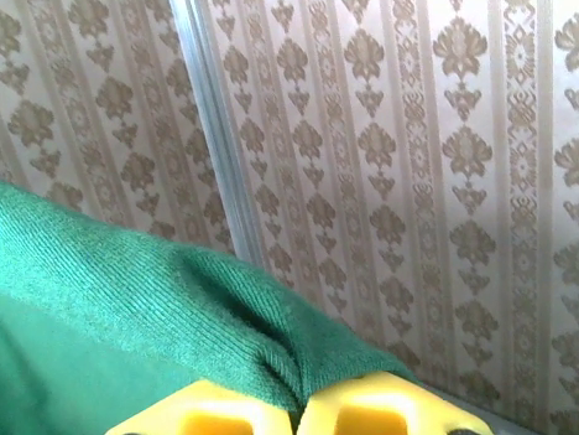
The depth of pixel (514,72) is 53.9 cm.
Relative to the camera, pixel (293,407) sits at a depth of 7.1 cm.
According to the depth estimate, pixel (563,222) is 57.9 cm from the camera.
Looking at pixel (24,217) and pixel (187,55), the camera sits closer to pixel (24,217).
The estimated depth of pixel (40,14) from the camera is 70.3 cm.
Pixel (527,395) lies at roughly 73.3 cm from the camera.
